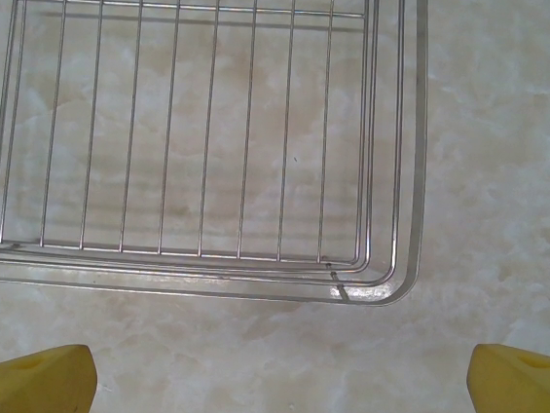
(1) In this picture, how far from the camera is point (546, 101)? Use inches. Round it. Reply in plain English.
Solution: From where the picture was taken, point (546, 101) is about 13 inches away.
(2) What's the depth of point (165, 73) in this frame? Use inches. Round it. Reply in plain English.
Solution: The distance from the camera to point (165, 73) is 13 inches.
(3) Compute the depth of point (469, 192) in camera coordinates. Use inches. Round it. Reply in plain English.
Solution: By my estimate, point (469, 192) is 12 inches from the camera.
